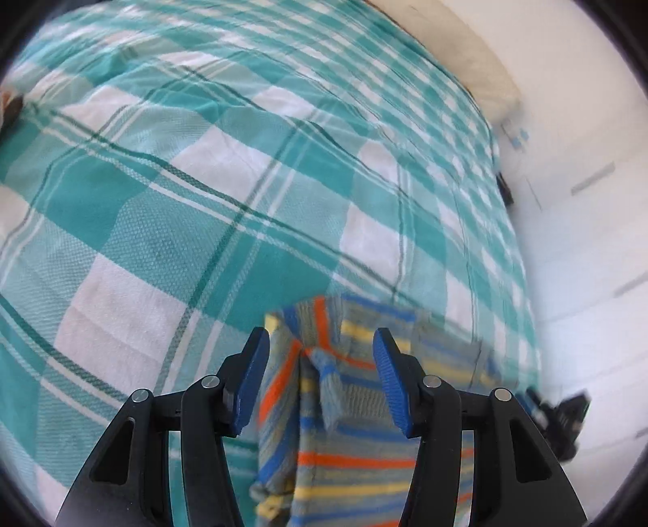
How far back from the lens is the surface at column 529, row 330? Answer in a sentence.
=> Seen from the camera, the surface at column 529, row 330 lies at a depth of 508 mm.
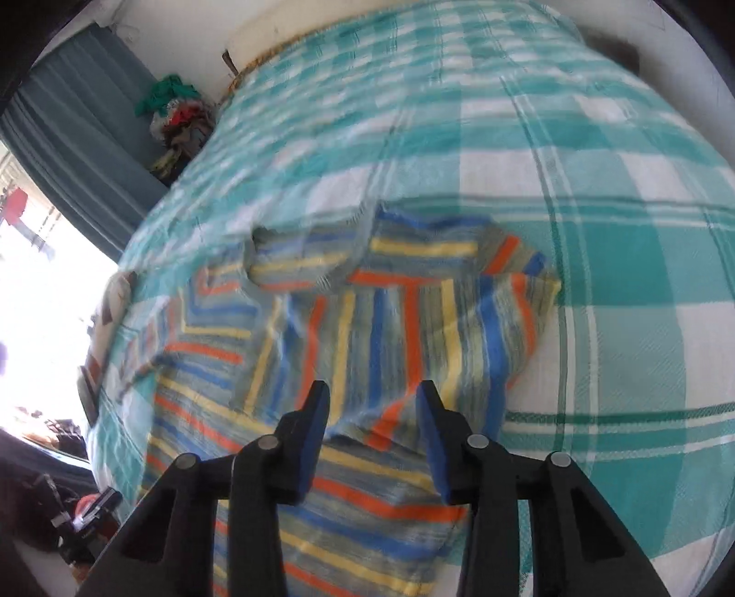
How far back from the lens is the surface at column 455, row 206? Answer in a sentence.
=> Seen from the camera, the surface at column 455, row 206 lies at a depth of 212 mm.
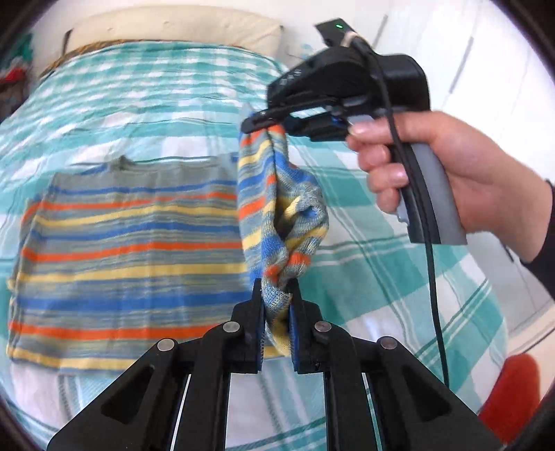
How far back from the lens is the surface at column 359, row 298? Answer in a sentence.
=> Seen from the camera, the surface at column 359, row 298 lies at a depth of 218 mm.
